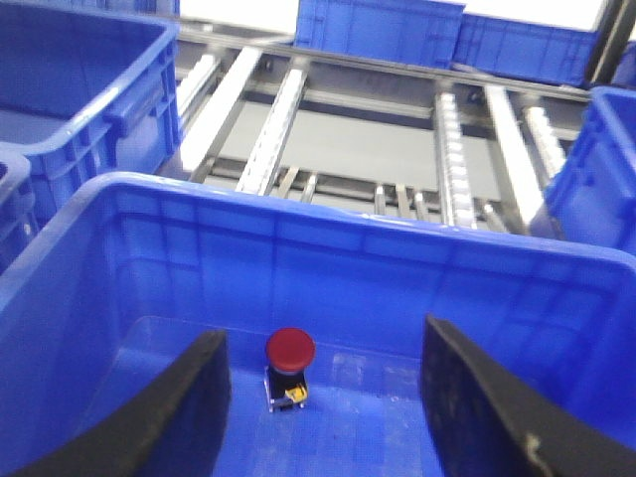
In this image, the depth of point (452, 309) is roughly 0.409 meters.
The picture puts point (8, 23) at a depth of 0.636 meters.
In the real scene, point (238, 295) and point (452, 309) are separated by 0.185 meters, point to point.
